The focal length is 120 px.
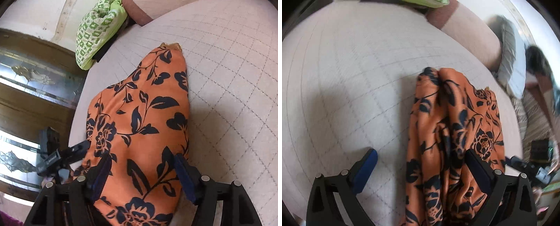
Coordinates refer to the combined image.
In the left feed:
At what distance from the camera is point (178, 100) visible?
0.14 metres

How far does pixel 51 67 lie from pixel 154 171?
1227 mm

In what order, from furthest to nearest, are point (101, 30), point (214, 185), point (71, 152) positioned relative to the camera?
1. point (101, 30)
2. point (71, 152)
3. point (214, 185)

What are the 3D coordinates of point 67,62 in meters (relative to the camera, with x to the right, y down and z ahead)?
(-0.708, -0.516, 0.951)

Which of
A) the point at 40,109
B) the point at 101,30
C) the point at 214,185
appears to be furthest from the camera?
the point at 40,109

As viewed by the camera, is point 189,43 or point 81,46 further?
point 81,46

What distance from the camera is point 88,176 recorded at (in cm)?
7.4

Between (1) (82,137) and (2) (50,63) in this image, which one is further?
(2) (50,63)

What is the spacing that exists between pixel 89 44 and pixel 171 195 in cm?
66.0

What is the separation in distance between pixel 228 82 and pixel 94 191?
196 mm

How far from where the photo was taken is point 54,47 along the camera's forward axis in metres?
0.82

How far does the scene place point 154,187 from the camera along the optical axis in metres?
0.10

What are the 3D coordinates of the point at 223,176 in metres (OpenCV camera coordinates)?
(0.096, 0.071, 0.094)

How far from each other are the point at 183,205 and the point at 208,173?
0.05 meters

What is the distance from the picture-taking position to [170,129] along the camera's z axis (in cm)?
12.4

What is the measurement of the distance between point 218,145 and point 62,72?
1.25 metres

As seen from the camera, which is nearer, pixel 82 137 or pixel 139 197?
pixel 139 197

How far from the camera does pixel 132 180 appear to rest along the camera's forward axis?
114mm

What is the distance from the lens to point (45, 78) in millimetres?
807

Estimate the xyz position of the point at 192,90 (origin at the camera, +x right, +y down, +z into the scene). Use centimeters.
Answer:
(8.3, -3.7, 17.0)

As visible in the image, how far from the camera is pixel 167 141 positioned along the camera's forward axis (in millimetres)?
119

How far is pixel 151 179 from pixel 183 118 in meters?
0.08

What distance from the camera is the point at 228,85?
0.13m
